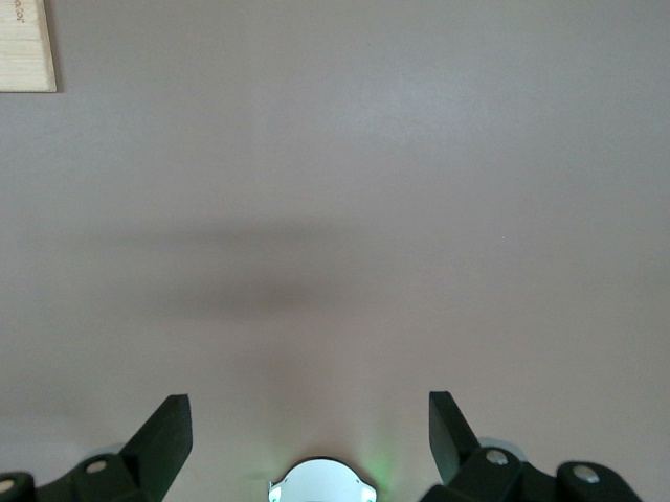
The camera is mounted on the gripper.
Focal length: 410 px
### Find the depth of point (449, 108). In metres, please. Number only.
0.560

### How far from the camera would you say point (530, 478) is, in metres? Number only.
0.102

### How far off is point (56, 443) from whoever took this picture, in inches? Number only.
28.0

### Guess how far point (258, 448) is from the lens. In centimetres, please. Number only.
70.1

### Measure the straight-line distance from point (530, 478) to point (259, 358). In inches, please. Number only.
23.5

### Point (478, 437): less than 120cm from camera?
Yep.

